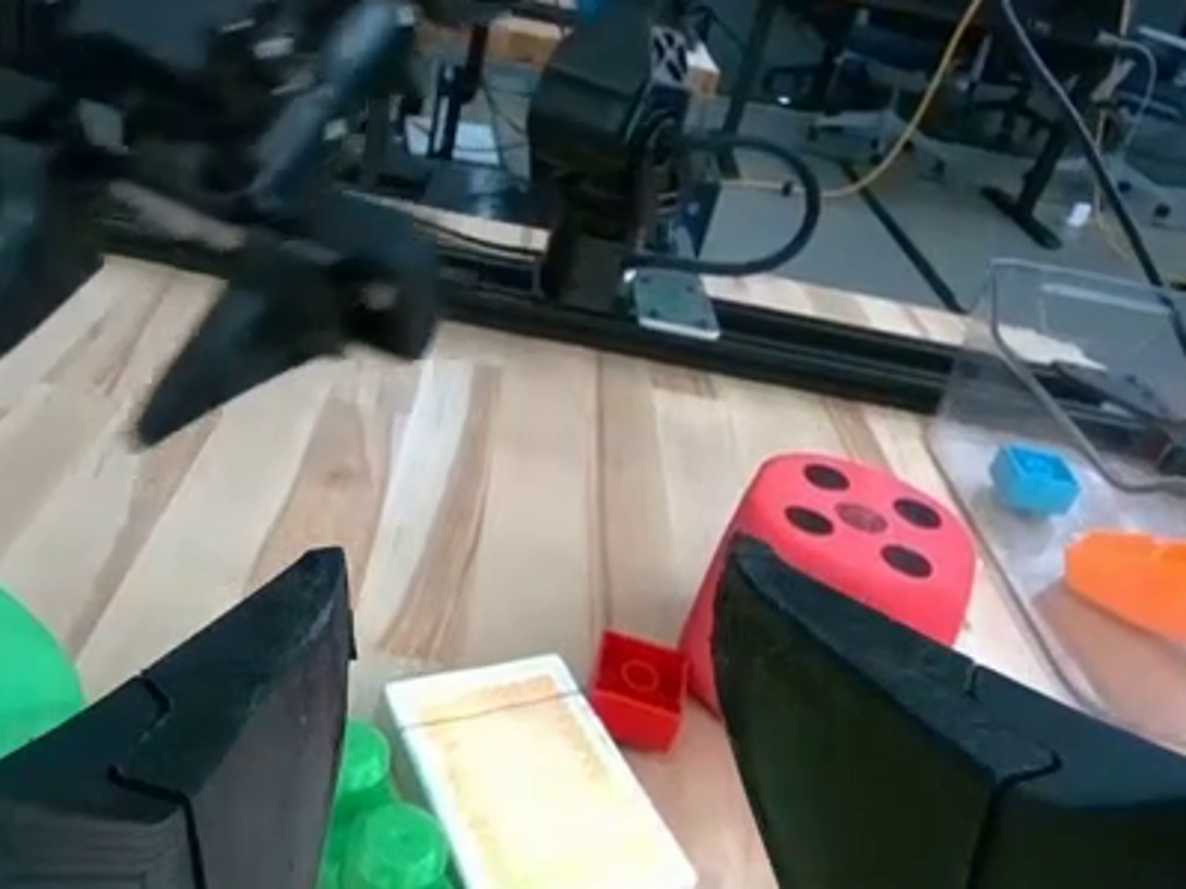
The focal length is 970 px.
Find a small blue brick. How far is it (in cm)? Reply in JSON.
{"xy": [1038, 489], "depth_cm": 46.1}
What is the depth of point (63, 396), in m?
0.458
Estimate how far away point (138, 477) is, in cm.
41.6
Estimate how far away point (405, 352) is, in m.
0.331
